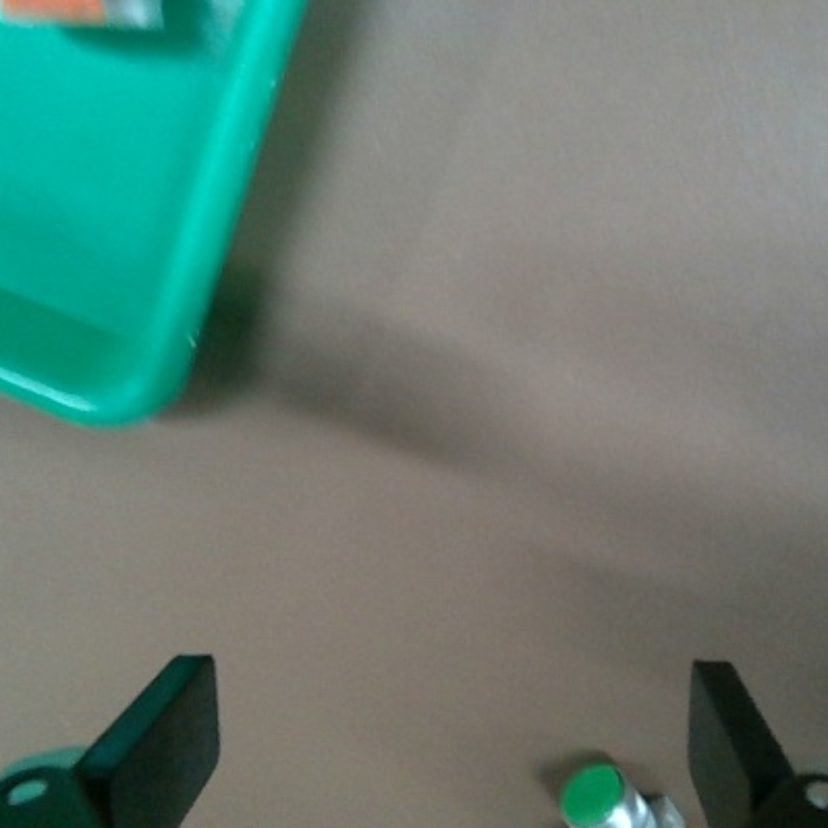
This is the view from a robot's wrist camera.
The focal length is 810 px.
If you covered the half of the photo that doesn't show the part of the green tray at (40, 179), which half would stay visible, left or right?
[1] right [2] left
2
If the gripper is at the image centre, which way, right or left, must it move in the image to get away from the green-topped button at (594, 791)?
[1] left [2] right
1
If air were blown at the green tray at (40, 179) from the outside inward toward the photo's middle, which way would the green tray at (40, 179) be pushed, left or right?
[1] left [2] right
2
